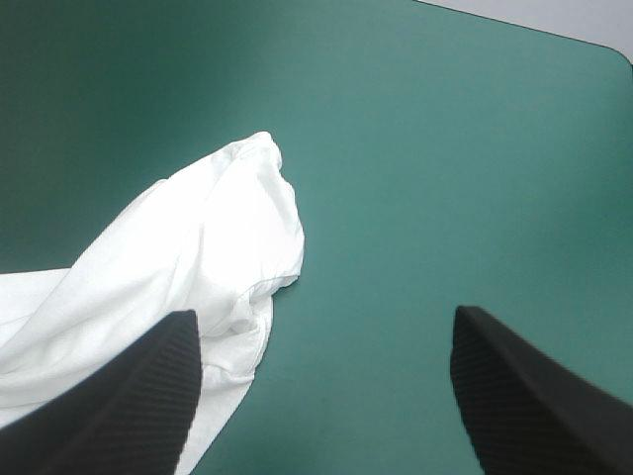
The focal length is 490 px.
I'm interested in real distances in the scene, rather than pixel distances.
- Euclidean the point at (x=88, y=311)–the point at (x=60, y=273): 4.2 centimeters.
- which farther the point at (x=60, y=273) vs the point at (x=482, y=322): The point at (x=60, y=273).
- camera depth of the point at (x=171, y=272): 40.7 centimeters.
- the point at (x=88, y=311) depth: 38.7 centimeters.
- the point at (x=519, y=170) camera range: 50.4 centimeters.
